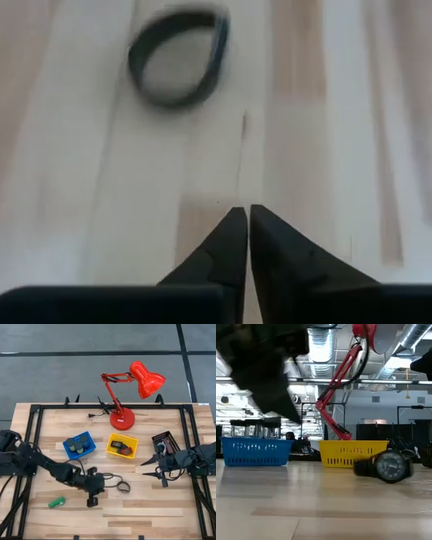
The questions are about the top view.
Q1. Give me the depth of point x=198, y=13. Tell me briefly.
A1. The camera is 21.1 cm from point x=198, y=13.

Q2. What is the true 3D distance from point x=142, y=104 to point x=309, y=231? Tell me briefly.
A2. They're about 12.1 cm apart.

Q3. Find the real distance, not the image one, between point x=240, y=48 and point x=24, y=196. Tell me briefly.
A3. Around 15.3 cm, point to point.

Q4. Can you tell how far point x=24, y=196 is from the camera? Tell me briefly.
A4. Point x=24, y=196 sits about 15.8 cm away.

